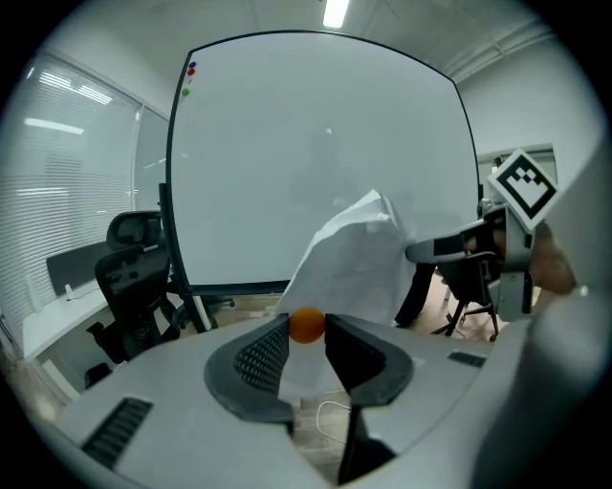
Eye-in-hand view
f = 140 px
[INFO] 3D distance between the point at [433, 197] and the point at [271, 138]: 52.2 centimetres
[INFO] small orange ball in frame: YES
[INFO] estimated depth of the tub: No tub visible
